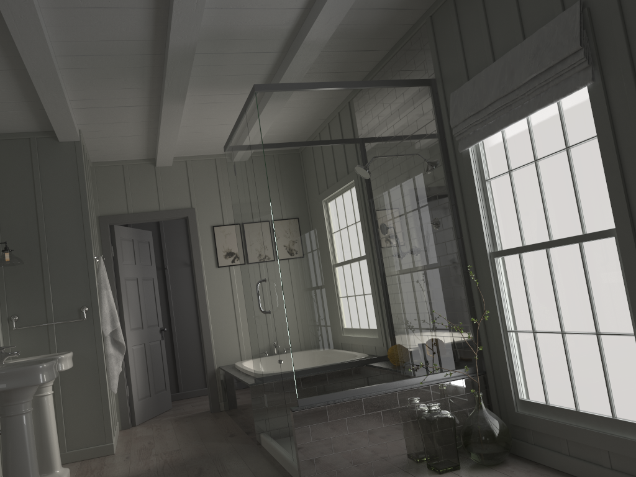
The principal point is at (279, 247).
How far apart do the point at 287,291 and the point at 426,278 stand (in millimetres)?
895

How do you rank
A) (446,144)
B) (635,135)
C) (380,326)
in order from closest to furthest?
(635,135) < (380,326) < (446,144)

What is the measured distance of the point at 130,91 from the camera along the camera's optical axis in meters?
4.16

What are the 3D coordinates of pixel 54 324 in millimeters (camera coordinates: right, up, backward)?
(-1872, -643, -4562)

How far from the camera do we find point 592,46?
236 cm

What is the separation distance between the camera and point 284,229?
10.6 ft

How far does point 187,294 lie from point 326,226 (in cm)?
422

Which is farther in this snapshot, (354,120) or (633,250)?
(354,120)

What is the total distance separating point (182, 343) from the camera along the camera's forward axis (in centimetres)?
707

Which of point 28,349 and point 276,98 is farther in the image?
point 28,349

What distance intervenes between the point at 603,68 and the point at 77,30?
2746 millimetres

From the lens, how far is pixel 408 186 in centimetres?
346

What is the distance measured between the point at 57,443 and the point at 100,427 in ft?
1.99

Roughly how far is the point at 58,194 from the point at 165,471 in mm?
2459

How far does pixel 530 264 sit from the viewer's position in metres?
2.92

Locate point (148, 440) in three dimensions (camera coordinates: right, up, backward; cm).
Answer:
(-117, -172, -490)

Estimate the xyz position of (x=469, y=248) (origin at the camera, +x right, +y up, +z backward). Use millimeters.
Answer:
(1169, -6, -3384)

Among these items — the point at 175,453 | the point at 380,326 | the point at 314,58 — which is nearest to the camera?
the point at 380,326

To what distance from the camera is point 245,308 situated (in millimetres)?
6009

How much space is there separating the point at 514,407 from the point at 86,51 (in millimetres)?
3357

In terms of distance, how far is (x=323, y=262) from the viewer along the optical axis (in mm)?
3254

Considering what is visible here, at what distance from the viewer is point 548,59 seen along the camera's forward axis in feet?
8.29

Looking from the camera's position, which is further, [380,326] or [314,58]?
[314,58]
